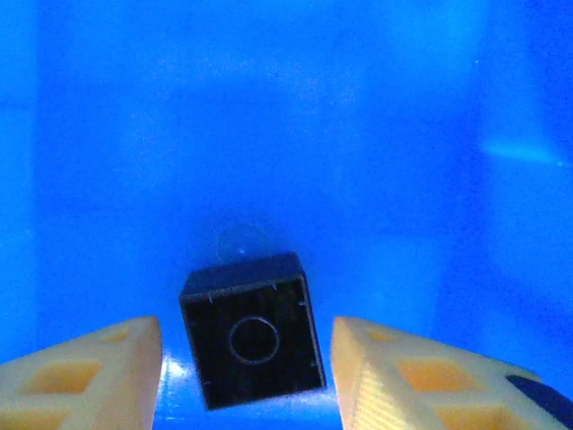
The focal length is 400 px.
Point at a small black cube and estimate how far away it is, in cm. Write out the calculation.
Position in the image: (246, 308)
Opposite edges: (237, 263), (264, 398)
Size in pixels = sqrt((264 - 237)**2 + (398 - 263)**2) = 138 px
Actual size ~ 3.6 cm
Distance from the camera = focal length * actual size / size in pixels = 400 * 3.6 / 138 = 10.4 cm
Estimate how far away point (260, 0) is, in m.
0.108
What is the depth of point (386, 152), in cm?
11.5
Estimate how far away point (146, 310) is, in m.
0.122
